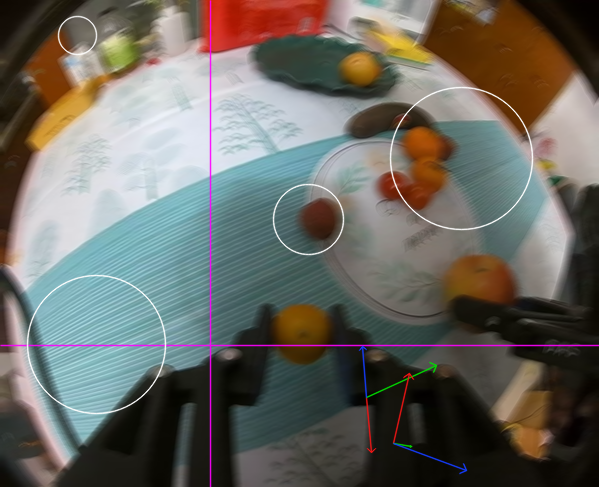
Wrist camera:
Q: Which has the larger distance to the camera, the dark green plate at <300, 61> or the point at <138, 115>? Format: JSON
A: {"estimate": "dark green plate at <300, 61>"}
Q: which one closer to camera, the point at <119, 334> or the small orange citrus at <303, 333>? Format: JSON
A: {"estimate": "small orange citrus at <303, 333>"}
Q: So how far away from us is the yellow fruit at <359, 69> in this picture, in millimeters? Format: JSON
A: {"estimate_mm": 232}
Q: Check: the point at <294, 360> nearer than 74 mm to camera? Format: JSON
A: {"estimate": false}
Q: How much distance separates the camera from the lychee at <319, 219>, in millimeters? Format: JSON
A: {"estimate_mm": 164}
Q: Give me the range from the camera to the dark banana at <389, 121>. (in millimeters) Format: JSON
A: {"estimate_mm": 221}
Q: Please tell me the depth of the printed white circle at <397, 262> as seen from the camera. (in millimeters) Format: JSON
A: {"estimate_mm": 187}
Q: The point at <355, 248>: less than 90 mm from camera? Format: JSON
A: {"estimate": false}
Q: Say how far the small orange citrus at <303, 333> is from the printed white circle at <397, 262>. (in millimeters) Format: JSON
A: {"estimate_mm": 128}
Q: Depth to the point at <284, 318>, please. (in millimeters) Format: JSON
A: {"estimate_mm": 100}
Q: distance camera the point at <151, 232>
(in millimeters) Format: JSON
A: {"estimate_mm": 175}
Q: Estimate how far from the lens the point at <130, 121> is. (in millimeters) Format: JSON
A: {"estimate_mm": 221}
